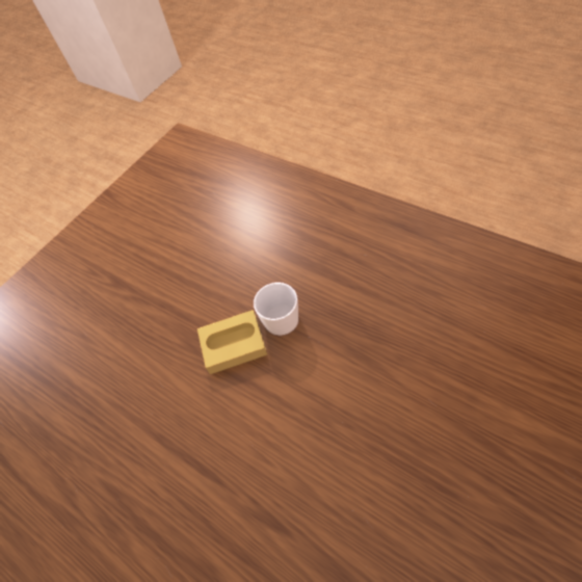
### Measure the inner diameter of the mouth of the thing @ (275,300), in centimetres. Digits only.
6

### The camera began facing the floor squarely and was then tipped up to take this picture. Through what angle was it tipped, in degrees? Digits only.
34

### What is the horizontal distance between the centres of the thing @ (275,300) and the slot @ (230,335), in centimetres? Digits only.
8

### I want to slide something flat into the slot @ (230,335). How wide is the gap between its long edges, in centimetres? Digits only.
3

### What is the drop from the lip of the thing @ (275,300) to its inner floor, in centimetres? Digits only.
5

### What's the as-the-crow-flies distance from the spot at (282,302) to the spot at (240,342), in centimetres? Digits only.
9

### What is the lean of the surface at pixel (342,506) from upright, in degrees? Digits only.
90

